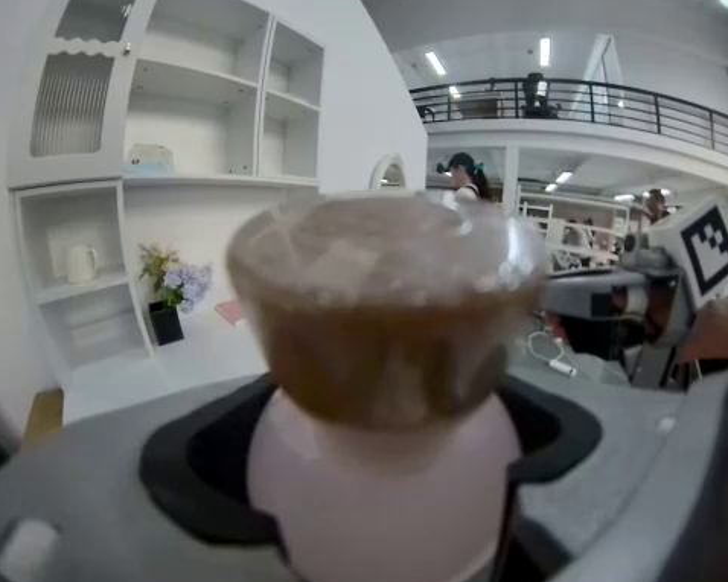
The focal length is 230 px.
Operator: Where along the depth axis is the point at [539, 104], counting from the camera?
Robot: Around 2.503 m.
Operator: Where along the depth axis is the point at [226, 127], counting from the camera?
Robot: Around 0.716 m.
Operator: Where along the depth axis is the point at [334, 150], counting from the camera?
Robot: Around 1.146 m.
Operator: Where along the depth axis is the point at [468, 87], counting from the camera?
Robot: Around 2.870 m.
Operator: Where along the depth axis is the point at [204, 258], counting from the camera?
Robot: Around 0.872 m.
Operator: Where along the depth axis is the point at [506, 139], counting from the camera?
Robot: Around 3.038 m.
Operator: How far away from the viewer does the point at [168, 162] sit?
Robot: Around 0.607 m.
